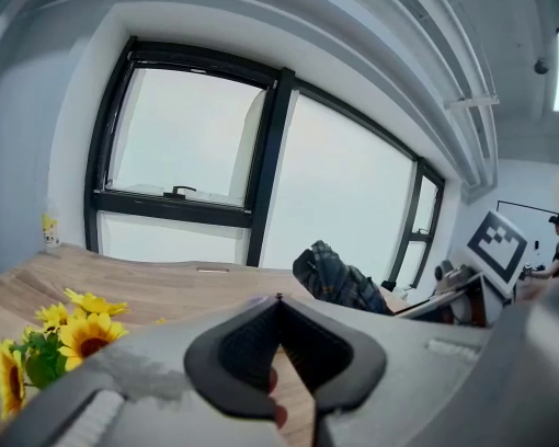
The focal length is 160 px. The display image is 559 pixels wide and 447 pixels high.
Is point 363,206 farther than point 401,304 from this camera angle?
Yes

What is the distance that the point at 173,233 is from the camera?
30.58 inches

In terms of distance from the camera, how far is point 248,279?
56.1cm

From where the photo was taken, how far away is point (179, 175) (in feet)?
2.473

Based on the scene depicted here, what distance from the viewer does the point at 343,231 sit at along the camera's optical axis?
121.1 cm

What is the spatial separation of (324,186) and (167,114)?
1028mm

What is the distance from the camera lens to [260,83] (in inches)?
28.15

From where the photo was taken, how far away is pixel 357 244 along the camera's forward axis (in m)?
1.309

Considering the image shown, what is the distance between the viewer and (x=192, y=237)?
82.0cm

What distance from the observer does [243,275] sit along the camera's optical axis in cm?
58.3

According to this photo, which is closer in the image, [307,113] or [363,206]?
[307,113]

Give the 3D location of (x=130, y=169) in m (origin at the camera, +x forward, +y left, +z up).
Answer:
(0.647, 0.771, 0.270)

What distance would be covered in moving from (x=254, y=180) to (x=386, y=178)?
1.176 meters

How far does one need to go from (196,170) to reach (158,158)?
0.216 m

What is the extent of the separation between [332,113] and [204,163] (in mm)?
897

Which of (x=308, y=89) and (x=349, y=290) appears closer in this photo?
(x=349, y=290)

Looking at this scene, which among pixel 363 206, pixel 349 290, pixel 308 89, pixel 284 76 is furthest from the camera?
pixel 363 206

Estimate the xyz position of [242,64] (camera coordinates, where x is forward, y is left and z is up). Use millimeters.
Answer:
(647, 190, 854)

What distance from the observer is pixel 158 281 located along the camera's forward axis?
0.416 m

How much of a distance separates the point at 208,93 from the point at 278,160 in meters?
0.540

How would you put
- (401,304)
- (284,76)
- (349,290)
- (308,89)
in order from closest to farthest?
(349,290)
(401,304)
(284,76)
(308,89)

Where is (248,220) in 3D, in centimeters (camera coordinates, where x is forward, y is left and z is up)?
(87.7, 16.8, 1.4)

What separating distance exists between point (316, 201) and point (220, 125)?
73.3 centimetres
